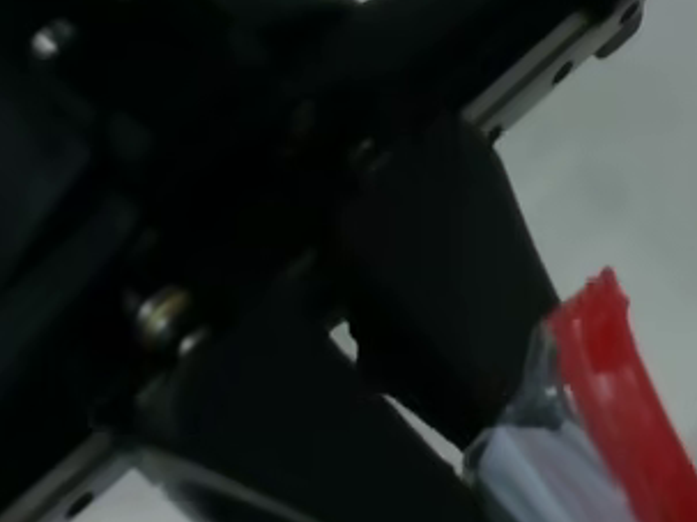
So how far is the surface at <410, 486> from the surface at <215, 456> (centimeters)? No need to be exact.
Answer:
Approx. 2 cm.
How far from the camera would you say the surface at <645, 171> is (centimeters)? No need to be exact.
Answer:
Approx. 36 cm.
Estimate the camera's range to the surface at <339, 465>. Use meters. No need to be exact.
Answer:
Approx. 0.15 m.
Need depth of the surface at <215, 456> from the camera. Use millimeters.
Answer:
Approx. 147 mm.
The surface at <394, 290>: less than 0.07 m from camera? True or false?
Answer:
False.
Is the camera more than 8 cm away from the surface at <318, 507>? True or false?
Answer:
True.
